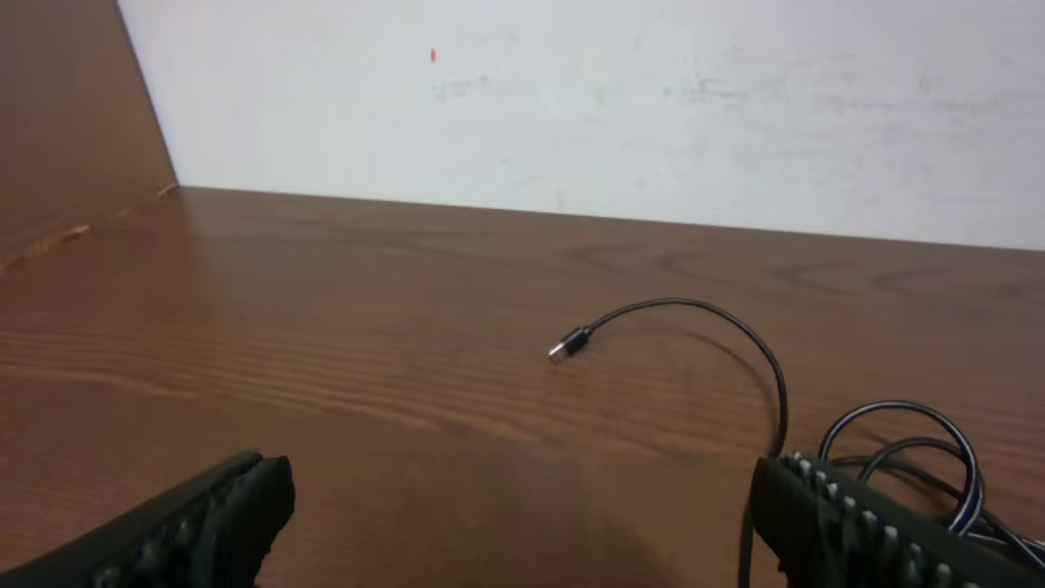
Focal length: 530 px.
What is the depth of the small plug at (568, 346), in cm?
41.1
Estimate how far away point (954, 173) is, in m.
0.536
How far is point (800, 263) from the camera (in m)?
0.525
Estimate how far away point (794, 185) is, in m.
0.566
